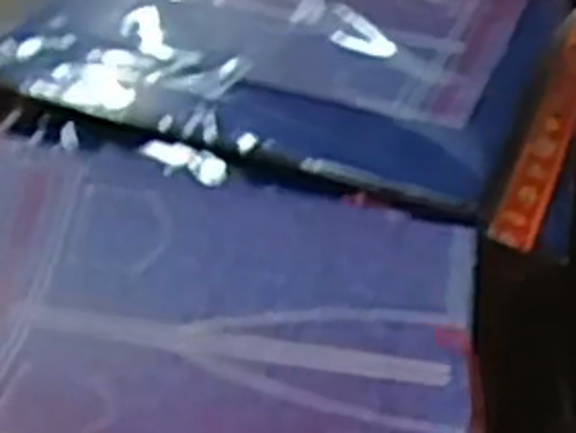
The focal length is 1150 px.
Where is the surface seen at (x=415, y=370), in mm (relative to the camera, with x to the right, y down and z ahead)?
(70, 85, 630)

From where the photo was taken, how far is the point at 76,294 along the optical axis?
2.115ft

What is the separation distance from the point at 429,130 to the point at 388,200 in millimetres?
93

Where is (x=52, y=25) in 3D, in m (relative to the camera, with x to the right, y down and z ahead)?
(-0.184, -0.150, 0.919)

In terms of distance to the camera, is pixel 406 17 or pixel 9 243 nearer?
pixel 9 243

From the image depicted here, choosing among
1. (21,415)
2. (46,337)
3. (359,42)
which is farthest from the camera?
(359,42)

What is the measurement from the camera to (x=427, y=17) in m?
0.903

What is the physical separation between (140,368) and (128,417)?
40 mm

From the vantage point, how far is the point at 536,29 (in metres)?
0.889

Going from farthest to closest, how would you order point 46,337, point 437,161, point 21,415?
point 437,161, point 46,337, point 21,415

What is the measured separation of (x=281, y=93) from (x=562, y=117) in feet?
0.671

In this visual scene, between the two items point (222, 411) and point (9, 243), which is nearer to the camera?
point (222, 411)

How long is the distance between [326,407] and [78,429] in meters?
0.127

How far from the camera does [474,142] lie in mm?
768

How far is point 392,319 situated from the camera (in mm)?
654

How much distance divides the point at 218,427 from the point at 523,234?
260mm

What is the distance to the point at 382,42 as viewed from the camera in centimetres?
87.8

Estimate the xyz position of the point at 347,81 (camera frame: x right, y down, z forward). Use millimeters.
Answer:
(43, -99, 837)

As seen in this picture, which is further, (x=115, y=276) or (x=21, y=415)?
(x=115, y=276)

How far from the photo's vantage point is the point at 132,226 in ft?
2.233

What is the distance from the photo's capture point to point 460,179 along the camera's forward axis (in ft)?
2.431

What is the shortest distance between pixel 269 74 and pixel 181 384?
30.3cm

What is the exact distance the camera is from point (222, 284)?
66.3 centimetres
